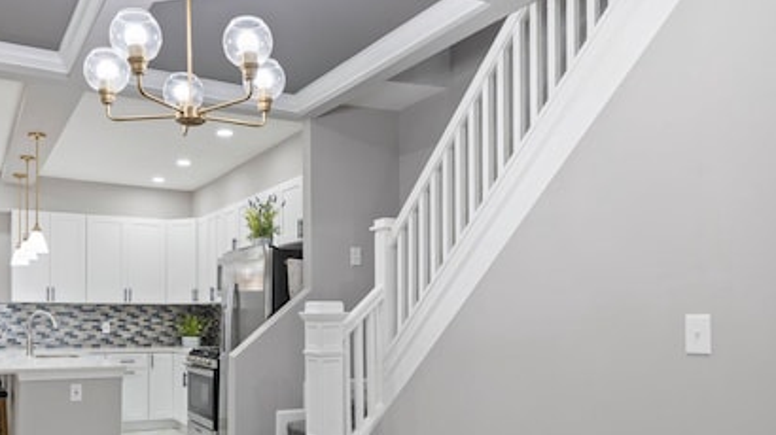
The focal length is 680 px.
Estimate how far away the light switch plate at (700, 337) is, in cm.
216.4
